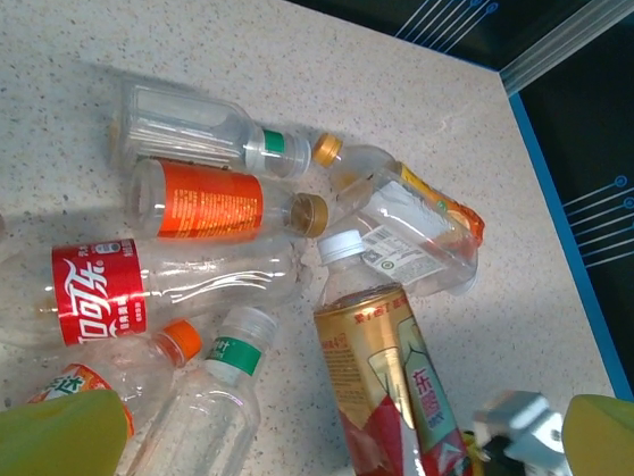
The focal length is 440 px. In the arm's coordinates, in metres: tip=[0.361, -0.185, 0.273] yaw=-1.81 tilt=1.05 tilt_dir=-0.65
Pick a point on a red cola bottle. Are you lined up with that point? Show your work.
Red cola bottle: at (99, 300)
Going straight down, the gripper lands at: (119, 444)
Offset right in the picture ≈ -0.036 m
Offset up in the picture ≈ 0.073 m
Picture right, in the arm's axes = (cos(yaw), sin(yaw)) = (cos(-1.81), sin(-1.81)) = (-0.237, -0.972)
Picture up, in the arm's axes = (-sin(yaw), cos(yaw)) = (0.972, -0.237)
Move = offset right * picture right + offset up * picture up = -0.036 * (-0.237, -0.972) + 0.073 * (0.972, -0.237) = (0.079, 0.018) m
Target = tip + move = (0.361, -0.185) + (0.079, 0.018) = (0.440, -0.167) m
Length of the move = sqrt(0.079^2 + 0.018^2) = 0.081 m
Lined up (within 0.02 m)? 0.081 >= 0.02, so no
